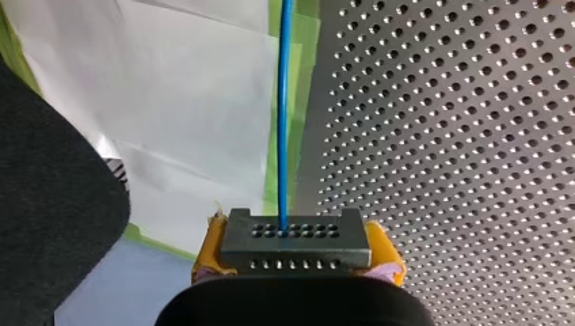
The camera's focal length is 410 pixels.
(1) What depth would a depth sensor at the camera report for the spot at pixel (468,127)?
Solution: 15.5 in.
(2) Range to the spot at pixel (398,133)?
Solution: 16.7 in.
(3) When you look at this picture and think about how far things are from the camera, which would you say is nearer, the spot at pixel (551,239) or the spot at pixel (11,86)?
Solution: The spot at pixel (551,239).
